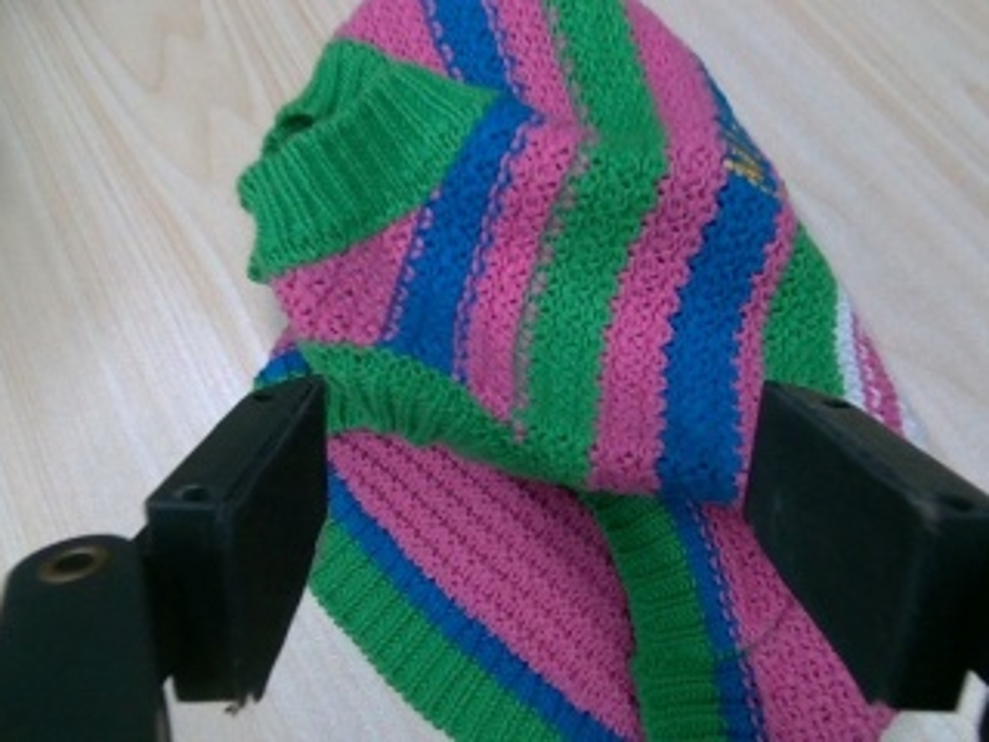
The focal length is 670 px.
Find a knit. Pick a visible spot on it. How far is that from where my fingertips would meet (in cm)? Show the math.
Where the fingertips would meet: at (525, 409), depth ≈ 11.2 cm
Knit: at (539, 261), depth ≈ 14.3 cm
Forward = object depth - fingertip depth = 14.3 - 11.2 = 3.1 cm
Right of the fingertips ≈ 0.5 cm
Down from the fingertips ≈ -3.0 cm
Total distance = sqrt(forward^2 + right^2 + down^2) = sqrt(3.1^2 + 0.5^2 + (-3.0)^2) = 4.3 cm
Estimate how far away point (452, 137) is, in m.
0.138
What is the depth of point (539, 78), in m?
0.158
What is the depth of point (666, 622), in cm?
14.5
